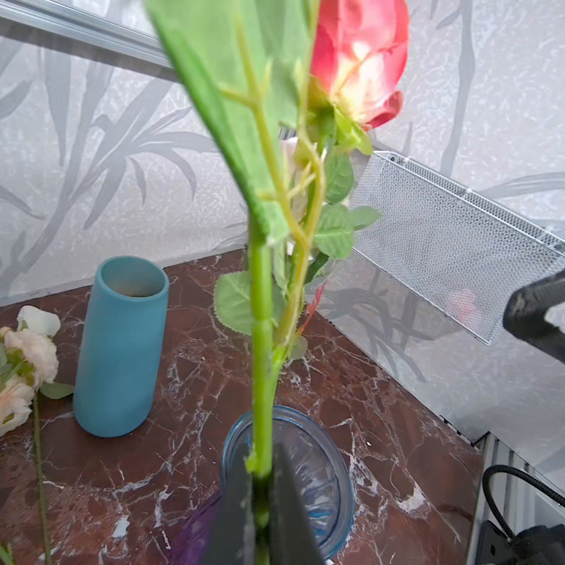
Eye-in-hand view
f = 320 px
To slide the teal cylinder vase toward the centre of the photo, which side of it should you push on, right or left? left
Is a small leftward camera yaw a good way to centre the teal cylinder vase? yes
